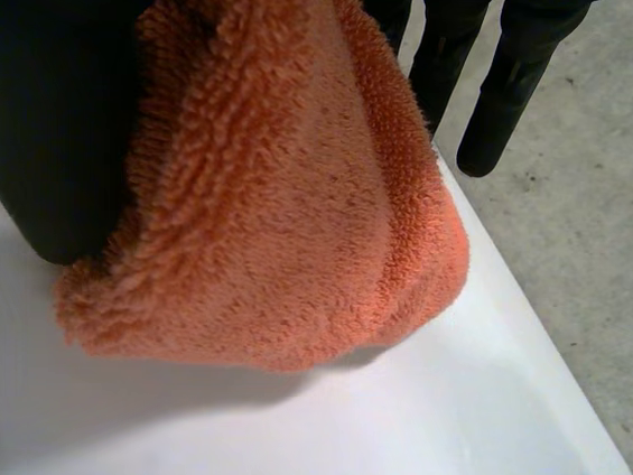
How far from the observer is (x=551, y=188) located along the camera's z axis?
0.52 m

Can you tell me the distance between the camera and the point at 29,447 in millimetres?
84

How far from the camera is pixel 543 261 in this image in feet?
1.71

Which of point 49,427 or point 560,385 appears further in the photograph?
point 560,385

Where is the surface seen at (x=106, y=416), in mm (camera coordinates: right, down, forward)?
(-46, 40, 97)

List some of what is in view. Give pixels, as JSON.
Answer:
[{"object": "towel", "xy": [292, 214]}]

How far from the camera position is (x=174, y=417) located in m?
0.11

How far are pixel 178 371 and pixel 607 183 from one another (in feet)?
1.72

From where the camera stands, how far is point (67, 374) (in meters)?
0.10

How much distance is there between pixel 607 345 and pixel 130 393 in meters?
0.53

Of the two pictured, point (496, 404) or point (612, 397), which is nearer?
point (496, 404)

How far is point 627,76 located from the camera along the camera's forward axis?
47.7cm

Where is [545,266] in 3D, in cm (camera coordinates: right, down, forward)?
(26.9, 3.3, 52.1)

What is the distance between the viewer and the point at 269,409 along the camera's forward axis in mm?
132

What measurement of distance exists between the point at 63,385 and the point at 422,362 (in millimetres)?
170

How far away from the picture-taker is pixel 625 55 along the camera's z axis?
479 millimetres

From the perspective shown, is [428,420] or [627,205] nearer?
[428,420]
